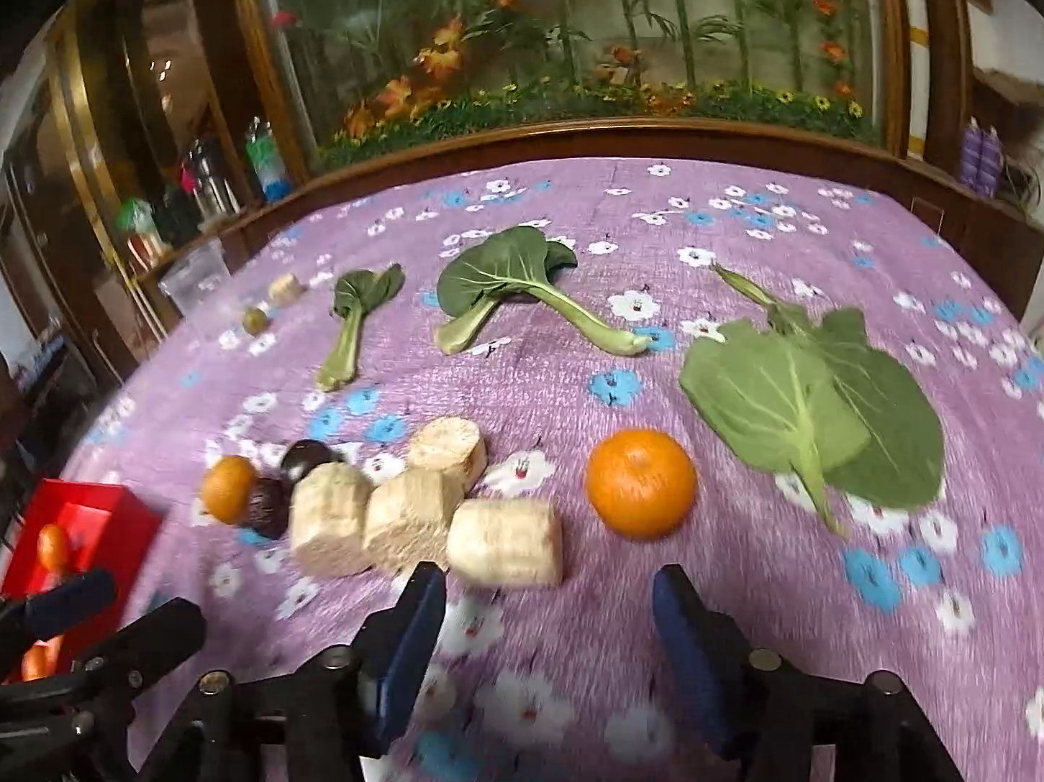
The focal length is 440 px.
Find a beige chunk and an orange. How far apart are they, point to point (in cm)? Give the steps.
Beige chunk: at (503, 543), depth ≈ 12.7 cm
Orange: at (639, 474), depth ≈ 13.1 cm
Gap across the image ≈ 4.5 cm
Depth gap = 13.1 − 12.7 = 0.4 cm
Total distance = √(gap across the image² + depth gap²) = √(4.5² + 0.4²) = 4.5 cm
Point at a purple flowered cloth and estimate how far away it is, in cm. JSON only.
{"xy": [551, 766], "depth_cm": 10.2}
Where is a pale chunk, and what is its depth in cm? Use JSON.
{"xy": [411, 507], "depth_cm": 13.4}
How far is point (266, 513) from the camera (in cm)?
16.1
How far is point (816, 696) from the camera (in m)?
0.064
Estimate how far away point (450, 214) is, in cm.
40.2
